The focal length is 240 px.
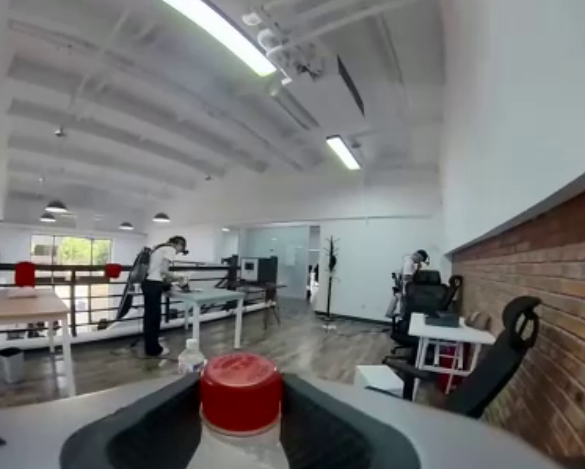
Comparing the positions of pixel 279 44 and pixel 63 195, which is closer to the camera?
pixel 279 44

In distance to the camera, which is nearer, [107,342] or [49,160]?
[107,342]

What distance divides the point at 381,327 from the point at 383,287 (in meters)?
0.766

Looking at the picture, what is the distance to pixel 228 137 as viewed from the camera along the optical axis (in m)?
4.584

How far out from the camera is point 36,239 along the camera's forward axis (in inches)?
158.60

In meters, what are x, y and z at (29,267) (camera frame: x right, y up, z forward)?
(-2.691, -0.279, 1.506)

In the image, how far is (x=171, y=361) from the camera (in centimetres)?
215.5

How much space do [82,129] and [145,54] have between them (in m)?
2.430

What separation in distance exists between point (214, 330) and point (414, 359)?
2969 mm

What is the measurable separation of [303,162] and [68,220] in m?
6.258

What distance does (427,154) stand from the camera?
4.082 meters

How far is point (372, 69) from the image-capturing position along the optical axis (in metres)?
2.384

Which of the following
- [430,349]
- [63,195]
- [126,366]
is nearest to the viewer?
[126,366]

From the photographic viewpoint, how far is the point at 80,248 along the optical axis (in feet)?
15.225

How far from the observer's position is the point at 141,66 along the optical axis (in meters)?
2.251

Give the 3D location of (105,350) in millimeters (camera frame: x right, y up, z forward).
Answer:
(-2176, -1376, 2046)

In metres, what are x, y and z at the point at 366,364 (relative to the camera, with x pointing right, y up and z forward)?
(0.948, -1.546, 2.645)

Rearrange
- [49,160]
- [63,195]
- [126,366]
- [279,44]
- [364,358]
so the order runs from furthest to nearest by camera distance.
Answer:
[63,195]
[49,160]
[364,358]
[126,366]
[279,44]

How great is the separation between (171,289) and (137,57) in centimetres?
284.6

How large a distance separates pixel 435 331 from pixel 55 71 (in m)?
5.073

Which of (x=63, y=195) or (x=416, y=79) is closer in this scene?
(x=416, y=79)

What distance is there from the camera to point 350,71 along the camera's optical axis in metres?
2.452

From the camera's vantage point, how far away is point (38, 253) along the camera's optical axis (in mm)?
3995
